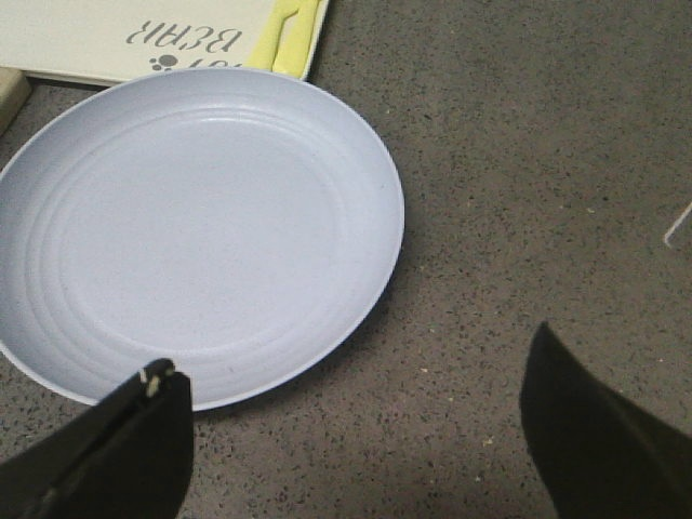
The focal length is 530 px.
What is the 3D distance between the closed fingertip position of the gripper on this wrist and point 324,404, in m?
0.153

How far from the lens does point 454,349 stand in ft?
0.912

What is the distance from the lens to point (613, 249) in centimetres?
31.3

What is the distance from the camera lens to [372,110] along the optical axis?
0.378 m

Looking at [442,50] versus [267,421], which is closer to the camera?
[267,421]

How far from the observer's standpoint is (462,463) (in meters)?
0.247

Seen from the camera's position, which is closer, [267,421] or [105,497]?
[105,497]

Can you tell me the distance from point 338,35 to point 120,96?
0.175 meters

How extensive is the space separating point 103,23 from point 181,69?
0.412 ft

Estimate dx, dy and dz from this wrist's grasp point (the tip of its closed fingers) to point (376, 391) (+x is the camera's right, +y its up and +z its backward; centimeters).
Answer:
(1.4, -4.0, -14.9)

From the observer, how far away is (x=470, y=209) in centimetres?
32.9

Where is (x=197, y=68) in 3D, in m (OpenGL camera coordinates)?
(-0.095, 0.116, -0.350)

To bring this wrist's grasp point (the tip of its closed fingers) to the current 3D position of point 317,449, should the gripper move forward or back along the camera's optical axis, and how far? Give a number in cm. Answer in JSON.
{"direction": "forward", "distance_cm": 13.4}

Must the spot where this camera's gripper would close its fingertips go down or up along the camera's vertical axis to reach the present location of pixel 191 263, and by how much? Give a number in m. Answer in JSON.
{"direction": "up", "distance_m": 0.023}

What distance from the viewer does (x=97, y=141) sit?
0.339 meters

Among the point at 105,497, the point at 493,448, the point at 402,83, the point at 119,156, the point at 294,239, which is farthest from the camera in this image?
the point at 402,83

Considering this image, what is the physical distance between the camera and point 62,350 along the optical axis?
10.46 inches

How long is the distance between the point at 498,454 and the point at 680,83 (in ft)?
1.026

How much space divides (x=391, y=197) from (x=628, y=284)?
141mm

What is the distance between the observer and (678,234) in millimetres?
319

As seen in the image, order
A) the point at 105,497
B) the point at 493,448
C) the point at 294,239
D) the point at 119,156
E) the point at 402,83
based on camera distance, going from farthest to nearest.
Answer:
the point at 402,83
the point at 119,156
the point at 294,239
the point at 493,448
the point at 105,497

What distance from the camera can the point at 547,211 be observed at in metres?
0.328

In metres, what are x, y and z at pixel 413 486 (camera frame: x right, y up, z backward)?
(0.032, -0.108, -0.241)

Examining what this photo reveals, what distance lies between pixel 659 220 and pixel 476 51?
0.600ft

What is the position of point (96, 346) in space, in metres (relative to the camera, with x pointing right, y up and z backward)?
(-0.127, -0.051, -0.277)

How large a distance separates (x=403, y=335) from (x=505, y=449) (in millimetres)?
72

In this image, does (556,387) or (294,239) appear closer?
(556,387)
